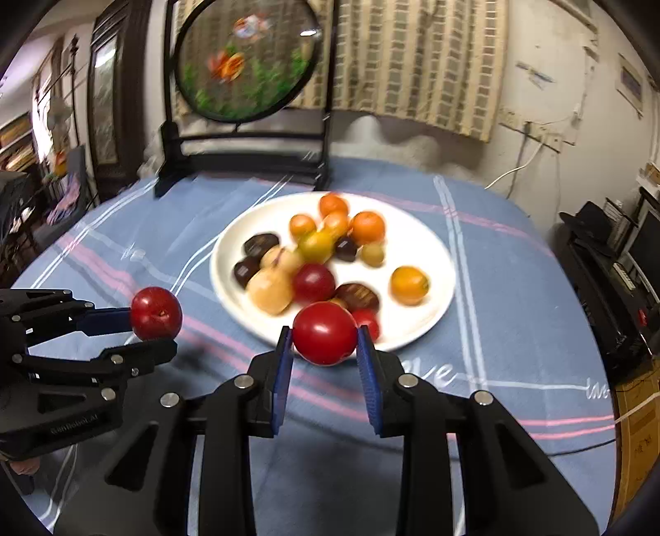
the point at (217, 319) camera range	8.6in.
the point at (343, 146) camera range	39.4in.
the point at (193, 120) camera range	41.4in.
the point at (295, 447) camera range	5.6in.
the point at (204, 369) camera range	7.1in.
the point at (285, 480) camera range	4.8in.
